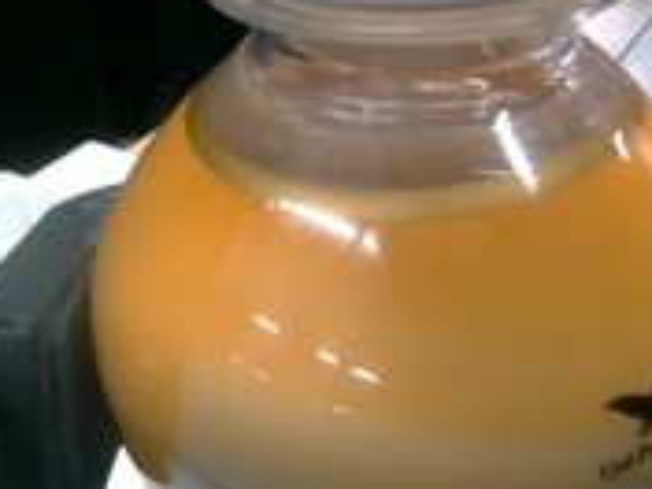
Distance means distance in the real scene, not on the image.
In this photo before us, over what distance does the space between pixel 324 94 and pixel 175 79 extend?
4.978ft

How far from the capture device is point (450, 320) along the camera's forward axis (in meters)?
0.06

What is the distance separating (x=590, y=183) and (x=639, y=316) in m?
0.01

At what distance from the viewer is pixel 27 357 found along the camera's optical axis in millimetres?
74

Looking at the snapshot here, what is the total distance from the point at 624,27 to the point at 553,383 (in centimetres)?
242.5

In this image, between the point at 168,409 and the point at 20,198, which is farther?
the point at 20,198

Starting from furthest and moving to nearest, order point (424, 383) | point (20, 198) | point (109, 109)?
point (109, 109)
point (20, 198)
point (424, 383)

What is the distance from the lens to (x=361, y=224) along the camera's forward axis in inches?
2.57

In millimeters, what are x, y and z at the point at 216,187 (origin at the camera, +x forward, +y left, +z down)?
(73, 10, -5)

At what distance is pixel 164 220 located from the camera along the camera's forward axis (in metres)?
0.07

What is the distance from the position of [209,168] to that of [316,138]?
11mm

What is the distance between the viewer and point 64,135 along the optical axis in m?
1.39

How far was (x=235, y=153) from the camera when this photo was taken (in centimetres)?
7.3

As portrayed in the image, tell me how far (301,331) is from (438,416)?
13 millimetres

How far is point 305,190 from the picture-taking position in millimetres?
68

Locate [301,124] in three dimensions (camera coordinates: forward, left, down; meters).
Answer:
(0.069, 0.002, -0.010)

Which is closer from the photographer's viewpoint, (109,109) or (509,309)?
(509,309)

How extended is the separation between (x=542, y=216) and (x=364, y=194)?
15 mm

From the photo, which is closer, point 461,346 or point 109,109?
point 461,346

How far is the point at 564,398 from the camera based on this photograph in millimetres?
64

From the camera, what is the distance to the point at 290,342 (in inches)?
2.58

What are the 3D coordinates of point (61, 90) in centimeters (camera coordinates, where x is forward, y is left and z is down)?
(135.3, 44.5, -25.9)

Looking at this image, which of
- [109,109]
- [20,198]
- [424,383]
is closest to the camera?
[424,383]
